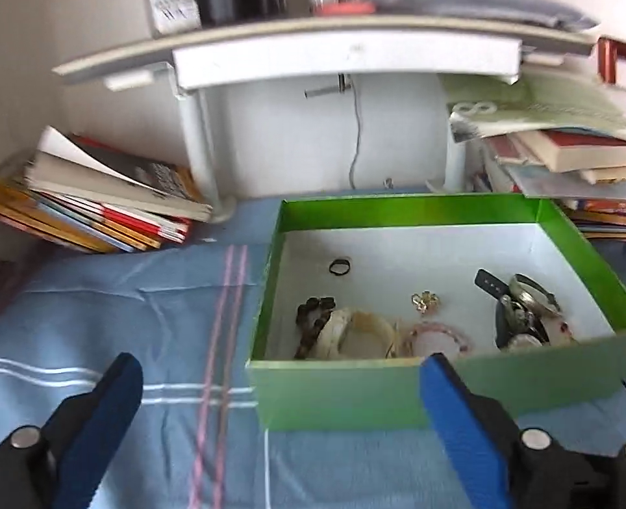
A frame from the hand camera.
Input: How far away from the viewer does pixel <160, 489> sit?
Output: Approx. 21.3 cm.
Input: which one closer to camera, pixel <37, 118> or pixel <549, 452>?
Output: Pixel <549, 452>.
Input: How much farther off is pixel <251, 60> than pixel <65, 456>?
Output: Approx. 17.8 cm.
